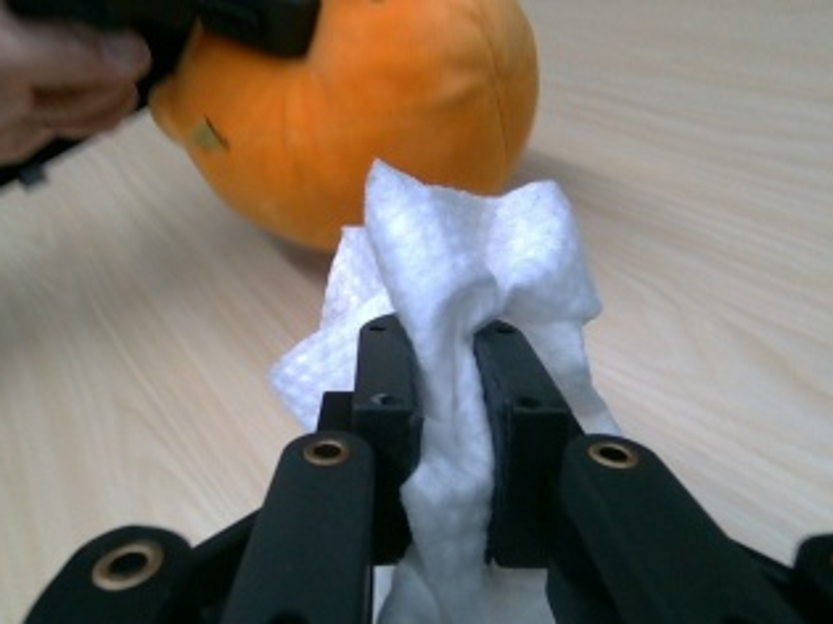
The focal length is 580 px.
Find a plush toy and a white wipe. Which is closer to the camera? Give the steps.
Plush toy: at (374, 91), depth ≈ 18.1 cm
White wipe: at (464, 289), depth ≈ 9.6 cm
Comparison: 9.6 < 18.1
Answer: white wipe
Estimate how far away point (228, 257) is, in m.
0.318
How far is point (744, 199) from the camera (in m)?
0.236
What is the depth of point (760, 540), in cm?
14.9
